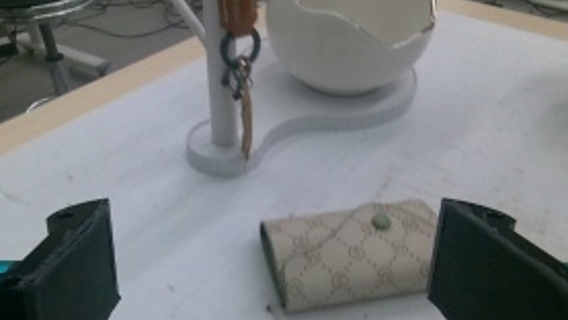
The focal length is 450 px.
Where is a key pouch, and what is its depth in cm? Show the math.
Pixel: (347, 257)
Edge pixels: (345, 211), (360, 300)
Apparent size = √((360 − 345)² + (300 − 211)²) = 90 px
True size ≈ 4.9 cm
Depth = focal length × true size / apparent size = 450 × 4.9 / 90 = 24.5 cm
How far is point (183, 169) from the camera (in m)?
0.334
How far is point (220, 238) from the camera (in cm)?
28.4
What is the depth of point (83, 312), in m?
0.086
